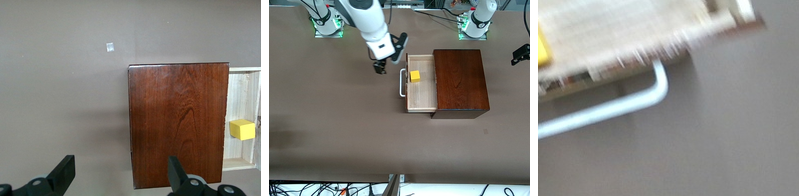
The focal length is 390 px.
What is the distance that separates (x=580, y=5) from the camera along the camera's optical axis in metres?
0.36

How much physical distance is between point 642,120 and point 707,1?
0.17 metres

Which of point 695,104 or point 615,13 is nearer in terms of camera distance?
point 615,13

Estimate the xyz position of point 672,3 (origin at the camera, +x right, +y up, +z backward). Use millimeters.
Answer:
(3, 89, -371)

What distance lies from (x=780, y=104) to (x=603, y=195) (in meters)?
0.24

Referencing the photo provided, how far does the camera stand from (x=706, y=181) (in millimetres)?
495

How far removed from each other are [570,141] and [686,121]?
0.14 meters

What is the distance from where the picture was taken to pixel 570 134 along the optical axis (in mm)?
470

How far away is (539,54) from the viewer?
0.31 m

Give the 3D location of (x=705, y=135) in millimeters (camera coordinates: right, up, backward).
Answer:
(43, -46, -495)

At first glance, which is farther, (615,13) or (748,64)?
(748,64)

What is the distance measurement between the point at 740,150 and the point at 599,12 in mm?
252

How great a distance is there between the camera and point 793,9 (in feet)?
1.68

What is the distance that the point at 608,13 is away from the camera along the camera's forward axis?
36.2 centimetres

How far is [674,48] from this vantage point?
30.6 cm

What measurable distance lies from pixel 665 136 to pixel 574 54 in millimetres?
177

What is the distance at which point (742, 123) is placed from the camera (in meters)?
0.50

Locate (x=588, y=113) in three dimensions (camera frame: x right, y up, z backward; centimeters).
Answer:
(-6.9, -1.4, -33.0)

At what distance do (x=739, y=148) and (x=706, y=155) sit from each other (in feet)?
0.14

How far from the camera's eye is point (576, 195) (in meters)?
0.47
